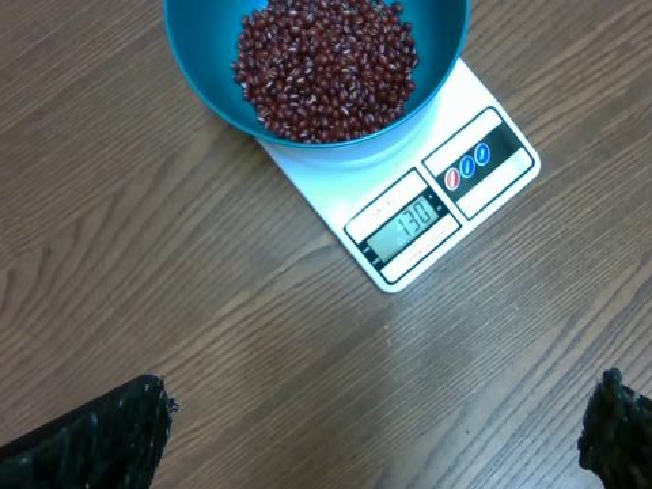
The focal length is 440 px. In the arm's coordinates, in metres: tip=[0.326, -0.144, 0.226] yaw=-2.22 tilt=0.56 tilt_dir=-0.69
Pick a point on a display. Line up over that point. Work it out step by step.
Display: at (410, 220)
Going straight down, the gripper lands at: (375, 324)
Error right in the image ≈ 0.024 m
Error up in the image ≈ 0.075 m
Image right, in the arm's axes = (cos(yaw), sin(yaw)) = (cos(-2.22), sin(-2.22)) = (-0.605, -0.797)
Image up, in the arm's axes = (-sin(yaw), cos(yaw)) = (0.797, -0.605)
Move = error right * image right + error up * image up = 0.024 * (-0.605, -0.797) + 0.075 * (0.797, -0.605) = (0.045, -0.065) m
Target = tip + move = (0.326, -0.144) + (0.045, -0.065) = (0.371, -0.209) m
Distance to move = sqrt(0.045^2 + (-0.065)^2) = 0.079 m
Lined up already (within 0.02 m)? 0.079 >= 0.02, so no
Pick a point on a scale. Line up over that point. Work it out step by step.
Scale: at (326, 192)
Going straight down, the gripper lands at: (375, 324)
Error right in the image ≈ -0.035 m
Error up in the image ≈ 0.093 m
Image right, in the arm's axes = (cos(yaw), sin(yaw)) = (cos(-2.22), sin(-2.22)) = (-0.605, -0.797)
Image up, in the arm's axes = (-sin(yaw), cos(yaw)) = (0.797, -0.605)
Move = error right * image right + error up * image up = -0.035 * (-0.605, -0.797) + 0.093 * (0.797, -0.605) = (0.095, -0.028) m
Target = tip + move = (0.326, -0.144) + (0.095, -0.028) = (0.421, -0.172) m
Distance to move = sqrt(0.095^2 + (-0.028)^2) = 0.099 m
Lined up already (within 0.02 m)? 0.099 >= 0.02, so no
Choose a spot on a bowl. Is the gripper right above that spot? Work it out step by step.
Bowl: at (444, 56)
Going straight down, the gripper lands at: (375, 324)
Error right in the image ≈ 0.039 m
Error up in the image ≈ 0.164 m
Image right, in the arm's axes = (cos(yaw), sin(yaw)) = (cos(-2.22), sin(-2.22)) = (-0.605, -0.797)
Image up, in the arm's axes = (-sin(yaw), cos(yaw)) = (0.797, -0.605)
Move = error right * image right + error up * image up = 0.039 * (-0.605, -0.797) + 0.164 * (0.797, -0.605) = (0.107, -0.130) m
Target = tip + move = (0.326, -0.144) + (0.107, -0.130) = (0.433, -0.274) m
Distance to move = sqrt(0.107^2 + (-0.130)^2) = 0.168 m
Lined up (within 0.02 m)? 0.168 >= 0.02, so no
